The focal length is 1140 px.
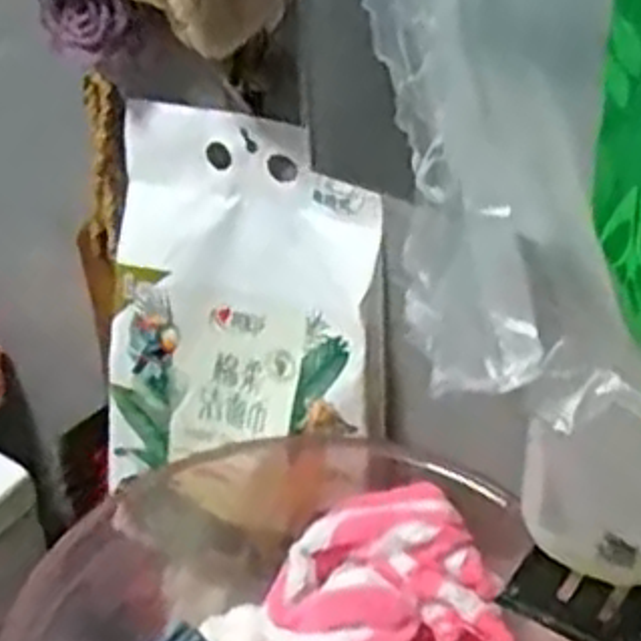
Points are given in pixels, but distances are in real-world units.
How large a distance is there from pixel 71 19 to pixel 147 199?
0.12 m

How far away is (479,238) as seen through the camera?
1.452ft

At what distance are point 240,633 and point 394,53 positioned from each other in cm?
42.1

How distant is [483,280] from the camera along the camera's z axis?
44.8cm

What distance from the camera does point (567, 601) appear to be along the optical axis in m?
0.61

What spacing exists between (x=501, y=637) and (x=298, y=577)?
0.12m

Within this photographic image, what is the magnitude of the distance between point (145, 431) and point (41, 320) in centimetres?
28.3

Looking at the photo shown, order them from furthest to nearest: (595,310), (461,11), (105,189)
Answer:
(105,189), (595,310), (461,11)

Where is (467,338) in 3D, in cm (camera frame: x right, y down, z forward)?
(5.9, 0.7, 45.9)

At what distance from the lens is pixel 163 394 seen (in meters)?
0.77

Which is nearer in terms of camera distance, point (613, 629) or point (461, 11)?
point (461, 11)

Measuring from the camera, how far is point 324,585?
689 mm

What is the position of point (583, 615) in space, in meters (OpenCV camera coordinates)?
(0.138, 0.155, 0.609)

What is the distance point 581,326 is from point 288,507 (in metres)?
0.36

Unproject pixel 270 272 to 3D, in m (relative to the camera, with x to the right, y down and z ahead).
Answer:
(-0.032, -0.031, 0.722)

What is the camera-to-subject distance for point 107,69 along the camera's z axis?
0.67 m

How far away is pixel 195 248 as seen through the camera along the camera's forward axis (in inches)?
28.39

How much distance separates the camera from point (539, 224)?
43.1cm

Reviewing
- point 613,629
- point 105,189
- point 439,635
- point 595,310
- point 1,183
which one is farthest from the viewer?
point 1,183

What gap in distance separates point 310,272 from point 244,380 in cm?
9.5

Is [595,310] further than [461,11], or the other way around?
[595,310]

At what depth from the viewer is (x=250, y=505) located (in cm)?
76.7

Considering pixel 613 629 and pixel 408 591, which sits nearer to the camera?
pixel 613 629
